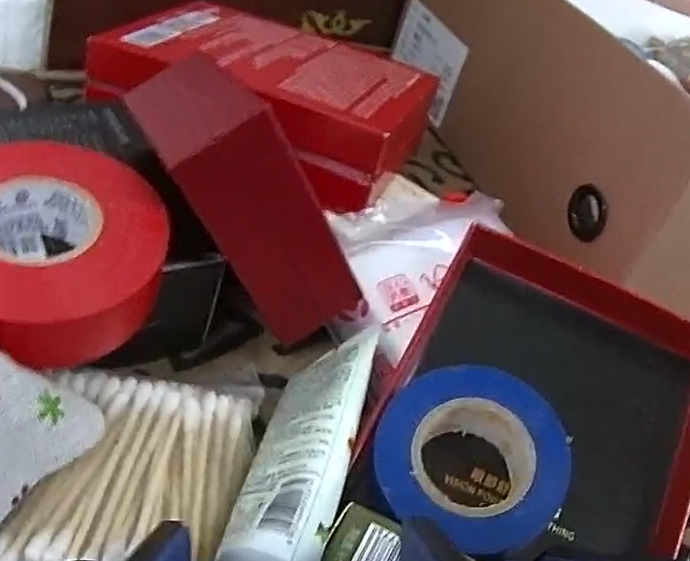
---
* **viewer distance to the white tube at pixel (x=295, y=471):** 7 inches.
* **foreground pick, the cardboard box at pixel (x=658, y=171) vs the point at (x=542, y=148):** The cardboard box at pixel (x=658, y=171).
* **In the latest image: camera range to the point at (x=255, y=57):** 12 inches.
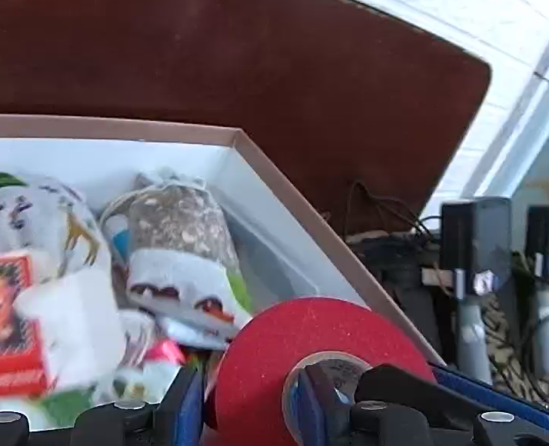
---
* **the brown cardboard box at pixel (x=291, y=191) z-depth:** 15 inches.
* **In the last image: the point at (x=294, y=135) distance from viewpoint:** 19 inches.
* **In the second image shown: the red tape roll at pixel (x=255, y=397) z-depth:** 6 inches.
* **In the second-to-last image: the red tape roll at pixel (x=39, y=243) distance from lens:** 7 inches.
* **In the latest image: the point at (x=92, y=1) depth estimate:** 12 inches.
